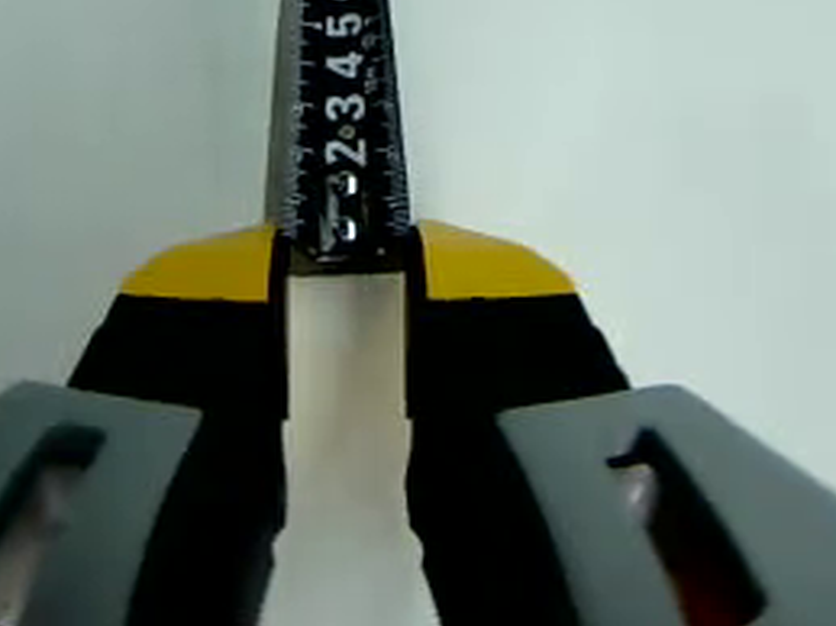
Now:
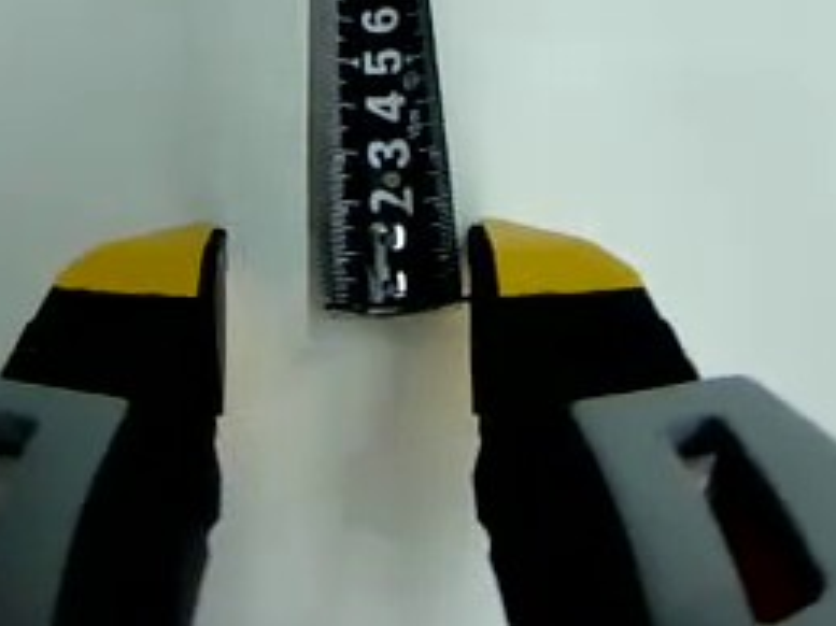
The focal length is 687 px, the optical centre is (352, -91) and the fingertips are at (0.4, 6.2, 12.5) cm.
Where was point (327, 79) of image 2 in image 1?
[295, 59]
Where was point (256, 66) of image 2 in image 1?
[231, 48]
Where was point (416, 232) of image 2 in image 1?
[368, 231]
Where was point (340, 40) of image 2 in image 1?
[304, 11]
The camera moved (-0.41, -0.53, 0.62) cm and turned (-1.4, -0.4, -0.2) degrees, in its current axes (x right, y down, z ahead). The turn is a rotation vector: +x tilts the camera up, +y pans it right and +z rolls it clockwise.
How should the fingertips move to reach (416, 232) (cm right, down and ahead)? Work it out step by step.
Same point in image 1: (368, 231)
Lens distortion: too large to triangulate
Estimated depth ≈ 11.7 cm
Right of the camera ≈ 1.2 cm
Down from the camera ≈ 6.0 cm
From the fingertips = (right, down, depth) - fingertips = (1.2, 6.0, 11.7) - (0.4, 6.2, 12.5) = (0.8, -0.2, -0.8) cm
Between the fingers? yes
